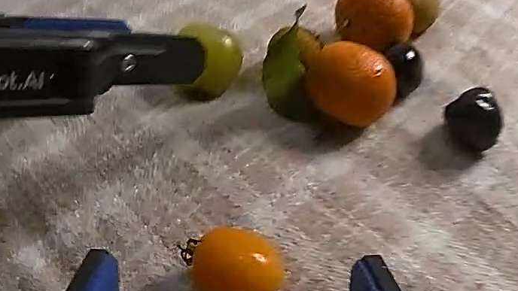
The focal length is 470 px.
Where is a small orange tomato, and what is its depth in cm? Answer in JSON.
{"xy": [236, 264], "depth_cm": 13.6}
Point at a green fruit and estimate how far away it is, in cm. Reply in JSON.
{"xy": [218, 52], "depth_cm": 20.5}
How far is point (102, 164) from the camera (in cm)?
19.3
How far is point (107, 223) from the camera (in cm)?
17.3
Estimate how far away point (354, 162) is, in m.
0.180
